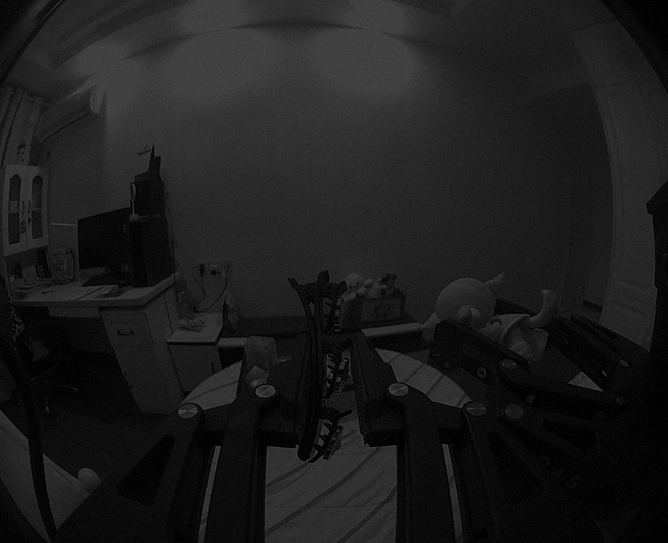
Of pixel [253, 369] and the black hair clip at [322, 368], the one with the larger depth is pixel [253, 369].
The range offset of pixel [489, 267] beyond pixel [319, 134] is 419 mm.
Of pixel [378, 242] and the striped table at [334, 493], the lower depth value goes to the striped table at [334, 493].
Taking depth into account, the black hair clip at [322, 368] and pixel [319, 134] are 1596 mm apart.
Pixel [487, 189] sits 1693 mm from the camera.
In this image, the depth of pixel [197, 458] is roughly 51 mm.
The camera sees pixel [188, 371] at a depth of 1189 mm.
